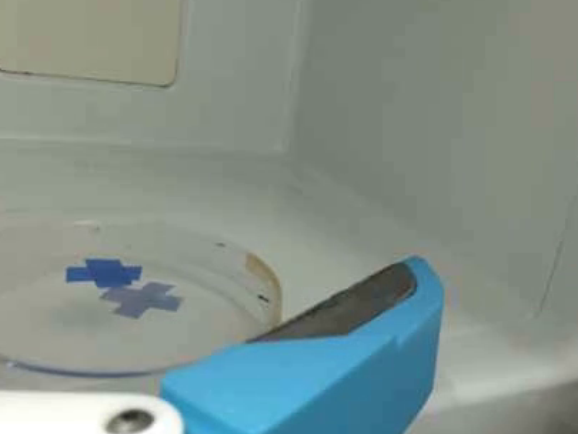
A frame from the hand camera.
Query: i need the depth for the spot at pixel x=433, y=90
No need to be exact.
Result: approx. 0.30 metres
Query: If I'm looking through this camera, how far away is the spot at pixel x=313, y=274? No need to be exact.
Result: approx. 0.26 metres
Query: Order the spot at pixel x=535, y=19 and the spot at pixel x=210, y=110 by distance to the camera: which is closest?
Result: the spot at pixel x=535, y=19
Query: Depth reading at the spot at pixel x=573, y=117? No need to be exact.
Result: approx. 0.23 metres
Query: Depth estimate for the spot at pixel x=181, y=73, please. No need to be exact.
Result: approx. 0.39 metres
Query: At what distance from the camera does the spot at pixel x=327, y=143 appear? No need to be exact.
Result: approx. 0.39 metres
